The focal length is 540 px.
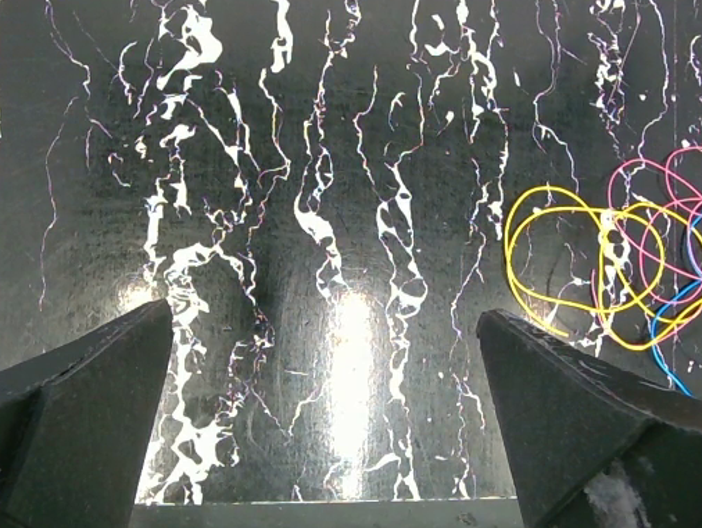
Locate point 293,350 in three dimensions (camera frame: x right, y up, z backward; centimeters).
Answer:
(-3.7, -5.5, -34.5)

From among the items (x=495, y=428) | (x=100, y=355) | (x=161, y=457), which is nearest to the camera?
(x=100, y=355)

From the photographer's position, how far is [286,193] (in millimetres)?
348

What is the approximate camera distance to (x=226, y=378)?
335 mm

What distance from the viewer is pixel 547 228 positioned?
0.384 m

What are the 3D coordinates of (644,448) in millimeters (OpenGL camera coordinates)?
(39, -24, -73)

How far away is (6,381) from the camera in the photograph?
88mm

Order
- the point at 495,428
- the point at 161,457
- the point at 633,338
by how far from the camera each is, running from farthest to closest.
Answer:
the point at 633,338, the point at 495,428, the point at 161,457

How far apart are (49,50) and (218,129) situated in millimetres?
113

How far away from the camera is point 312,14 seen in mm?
358

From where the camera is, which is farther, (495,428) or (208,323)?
(495,428)

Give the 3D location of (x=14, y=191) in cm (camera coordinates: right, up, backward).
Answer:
(-20.2, 4.4, -31.5)

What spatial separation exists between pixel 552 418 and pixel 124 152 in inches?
12.00

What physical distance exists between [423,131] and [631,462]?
316 millimetres

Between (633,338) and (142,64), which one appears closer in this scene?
(142,64)

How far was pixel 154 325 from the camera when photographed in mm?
132

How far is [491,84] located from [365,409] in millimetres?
240

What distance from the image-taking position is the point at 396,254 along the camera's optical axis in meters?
0.361

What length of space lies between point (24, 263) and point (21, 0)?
16.2 centimetres

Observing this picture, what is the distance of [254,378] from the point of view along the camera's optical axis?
1.112ft

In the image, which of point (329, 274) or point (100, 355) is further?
point (329, 274)

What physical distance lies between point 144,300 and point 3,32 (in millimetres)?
185

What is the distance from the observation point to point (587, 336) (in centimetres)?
38.6
